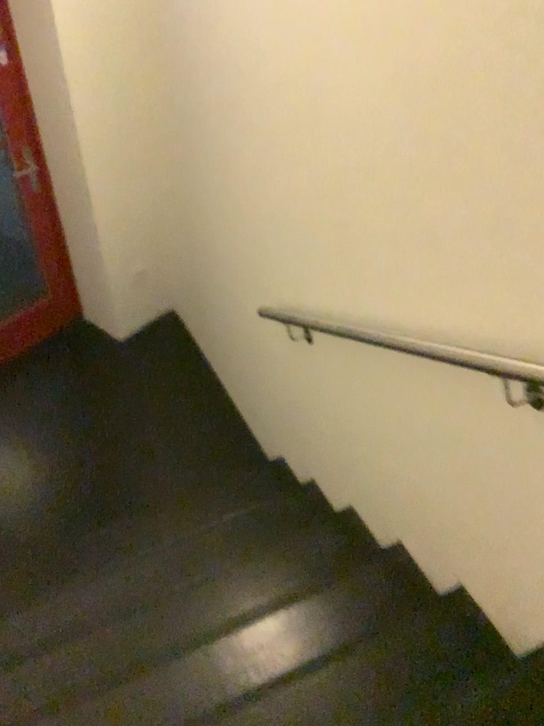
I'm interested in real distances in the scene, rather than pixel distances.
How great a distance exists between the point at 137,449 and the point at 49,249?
114cm

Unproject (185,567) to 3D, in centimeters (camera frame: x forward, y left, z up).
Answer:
(260, 31, -73)

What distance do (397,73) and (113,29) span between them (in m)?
1.86

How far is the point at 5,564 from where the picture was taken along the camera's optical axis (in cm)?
289

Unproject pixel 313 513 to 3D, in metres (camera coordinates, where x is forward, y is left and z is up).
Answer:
(2.77, -0.16, -0.57)

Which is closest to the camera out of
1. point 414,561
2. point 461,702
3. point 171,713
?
point 461,702

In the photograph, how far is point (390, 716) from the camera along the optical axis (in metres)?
1.69

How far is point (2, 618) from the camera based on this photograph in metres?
2.53

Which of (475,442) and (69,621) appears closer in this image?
(475,442)

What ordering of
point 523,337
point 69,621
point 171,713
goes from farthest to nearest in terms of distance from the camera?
point 69,621, point 171,713, point 523,337

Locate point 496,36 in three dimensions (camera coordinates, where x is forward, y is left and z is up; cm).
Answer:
(124, -39, 56)

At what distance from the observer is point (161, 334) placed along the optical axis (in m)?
4.03

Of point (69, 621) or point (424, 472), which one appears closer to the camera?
point (424, 472)

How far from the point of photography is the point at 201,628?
2.20m

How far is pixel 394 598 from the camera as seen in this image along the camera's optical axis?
2.16 meters

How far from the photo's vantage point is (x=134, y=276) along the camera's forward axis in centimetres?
374

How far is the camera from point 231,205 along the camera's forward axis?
276 cm

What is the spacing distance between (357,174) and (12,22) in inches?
76.7

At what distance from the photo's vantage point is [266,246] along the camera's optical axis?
2569mm

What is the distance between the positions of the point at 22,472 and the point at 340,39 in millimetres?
2483

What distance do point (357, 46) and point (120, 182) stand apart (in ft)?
6.51

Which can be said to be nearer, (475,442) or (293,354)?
(475,442)

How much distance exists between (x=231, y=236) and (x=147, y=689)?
166cm
